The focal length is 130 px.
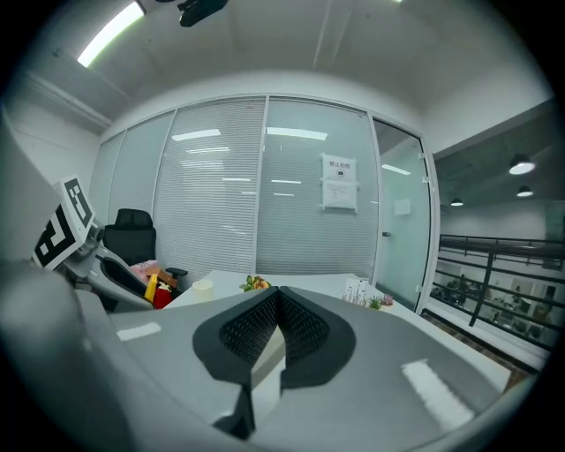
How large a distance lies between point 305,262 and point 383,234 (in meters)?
0.826

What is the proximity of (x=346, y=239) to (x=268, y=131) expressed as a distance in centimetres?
114.2

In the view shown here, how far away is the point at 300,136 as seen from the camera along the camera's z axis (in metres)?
1.039

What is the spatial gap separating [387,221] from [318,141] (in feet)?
3.261

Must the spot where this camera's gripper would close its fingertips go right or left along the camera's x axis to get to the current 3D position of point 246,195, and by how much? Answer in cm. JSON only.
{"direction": "left", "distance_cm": 26.3}

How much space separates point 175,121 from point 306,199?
1664 millimetres

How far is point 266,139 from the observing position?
1.039 meters

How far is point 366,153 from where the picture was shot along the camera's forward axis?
1.041 metres

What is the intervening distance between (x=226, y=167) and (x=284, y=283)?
99.5cm

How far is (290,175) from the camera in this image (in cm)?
104.0

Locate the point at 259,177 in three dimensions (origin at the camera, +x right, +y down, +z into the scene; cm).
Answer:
(-16.4, -36.3, 102.3)

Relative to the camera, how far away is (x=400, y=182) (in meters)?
1.106

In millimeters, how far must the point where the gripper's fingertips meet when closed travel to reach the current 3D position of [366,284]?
521

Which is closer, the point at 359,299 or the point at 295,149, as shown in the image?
the point at 359,299

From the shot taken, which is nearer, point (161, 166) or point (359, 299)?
point (359, 299)

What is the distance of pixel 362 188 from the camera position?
104.1 cm

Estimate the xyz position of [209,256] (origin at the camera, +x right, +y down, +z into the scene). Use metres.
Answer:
(-0.595, 0.276, 1.030)

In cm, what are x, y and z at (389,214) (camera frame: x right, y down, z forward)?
(107.6, -8.5, 110.6)

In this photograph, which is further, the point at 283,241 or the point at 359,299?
the point at 283,241

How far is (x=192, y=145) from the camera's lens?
1031 millimetres

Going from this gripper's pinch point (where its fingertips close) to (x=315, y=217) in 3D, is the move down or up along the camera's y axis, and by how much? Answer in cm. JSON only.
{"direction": "up", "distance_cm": 10.1}

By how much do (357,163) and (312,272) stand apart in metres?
1.024

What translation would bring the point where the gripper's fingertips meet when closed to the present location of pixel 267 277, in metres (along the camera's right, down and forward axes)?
(-0.078, 0.285, 0.692)

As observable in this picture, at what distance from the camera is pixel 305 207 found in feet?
3.415

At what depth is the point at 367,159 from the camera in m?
1.041
